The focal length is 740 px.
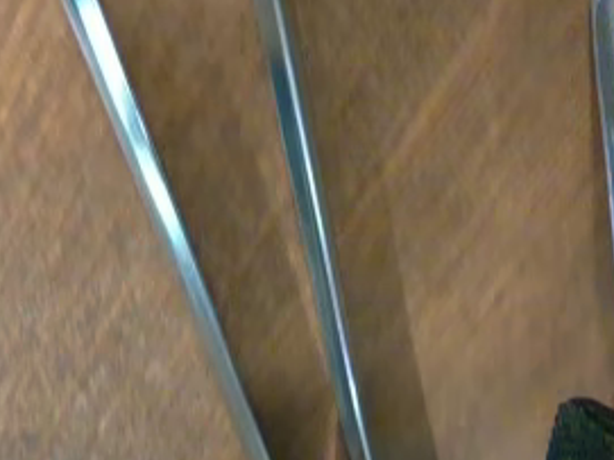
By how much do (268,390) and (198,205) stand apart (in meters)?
0.048

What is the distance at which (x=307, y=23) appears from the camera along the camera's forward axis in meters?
0.138

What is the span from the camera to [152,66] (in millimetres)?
133

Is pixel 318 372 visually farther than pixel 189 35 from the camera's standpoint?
Yes

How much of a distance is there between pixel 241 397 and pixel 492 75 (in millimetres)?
87

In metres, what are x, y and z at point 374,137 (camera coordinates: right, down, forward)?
(0.013, -0.019, 0.151)

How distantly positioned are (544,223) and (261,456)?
0.083 m

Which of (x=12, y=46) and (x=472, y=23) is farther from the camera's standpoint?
(x=472, y=23)

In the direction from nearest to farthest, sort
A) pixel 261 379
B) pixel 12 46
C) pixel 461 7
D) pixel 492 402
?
pixel 12 46, pixel 461 7, pixel 261 379, pixel 492 402

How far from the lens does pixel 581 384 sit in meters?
0.191

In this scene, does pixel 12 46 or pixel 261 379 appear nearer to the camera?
pixel 12 46

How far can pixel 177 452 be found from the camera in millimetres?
167

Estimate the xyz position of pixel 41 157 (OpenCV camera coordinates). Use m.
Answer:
(-0.050, -0.014, 0.133)

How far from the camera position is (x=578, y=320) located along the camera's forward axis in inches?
7.22

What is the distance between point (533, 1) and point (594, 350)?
8.7 centimetres

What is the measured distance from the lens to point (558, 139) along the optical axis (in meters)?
0.163

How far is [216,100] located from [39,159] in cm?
3.5

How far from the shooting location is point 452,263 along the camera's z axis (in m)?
0.167

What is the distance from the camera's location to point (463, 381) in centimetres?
18.1

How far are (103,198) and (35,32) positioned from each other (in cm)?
3.4

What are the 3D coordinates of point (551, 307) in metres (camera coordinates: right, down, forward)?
(0.055, 0.017, 0.180)

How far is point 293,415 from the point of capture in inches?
6.76

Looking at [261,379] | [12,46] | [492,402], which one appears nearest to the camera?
[12,46]
